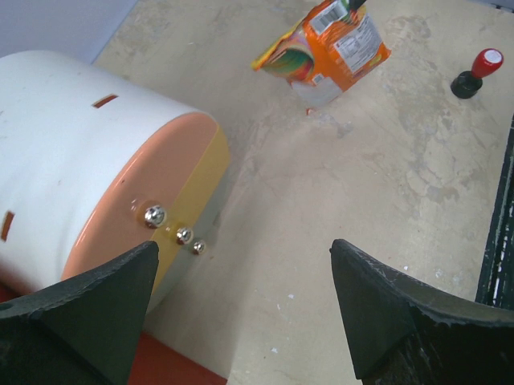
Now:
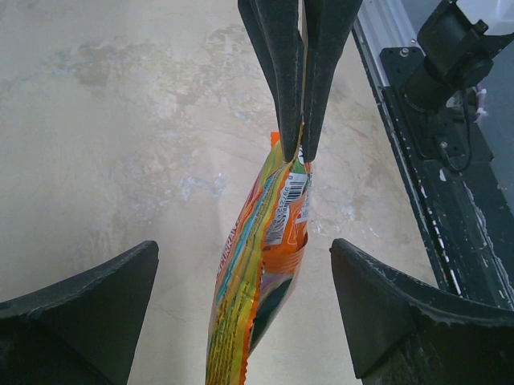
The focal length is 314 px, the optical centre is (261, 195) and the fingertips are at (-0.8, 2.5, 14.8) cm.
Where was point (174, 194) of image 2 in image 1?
[312, 120]
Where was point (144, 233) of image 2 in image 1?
[280, 136]
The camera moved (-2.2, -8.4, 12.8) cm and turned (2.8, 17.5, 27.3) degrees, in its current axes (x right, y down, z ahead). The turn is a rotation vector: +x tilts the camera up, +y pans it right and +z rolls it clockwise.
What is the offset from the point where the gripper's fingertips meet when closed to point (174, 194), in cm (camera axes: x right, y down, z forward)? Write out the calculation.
Same point in image 1: (312, 120)
Lens distortion: small
With the camera's turn undone = (312, 120) rotated by (-2.8, -17.5, -27.3) degrees = (182, 142)
Disparity in y = 142 - 194 = -52 px
Pixels from centre = 142 - 195 = -53 px
Depth = (focal length * move down - pixels from centre * move ahead) / disparity = (314 * (-8.4) - (-53) * 12.8) / (-52) = (-2637.6 - (-678.4)) / (-52) = -1959.2 / (-52) = 37.7 cm
Right of the camera = (x - centre x) * depth / focal length = (174 - 261) * 37.7 / 314 = -10.4 cm
Down from the camera = (y - centre y) * depth / focal length = (194 - 195) * 37.7 / 314 = -0.1 cm
From the fingertips = (right, down, depth) - fingertips = (-10.4, -0.1, 37.7) - (-0.8, 2.5, 14.8) = (-9.6, -2.6, 22.9) cm
If I closed now, would that point be between the fingertips? no
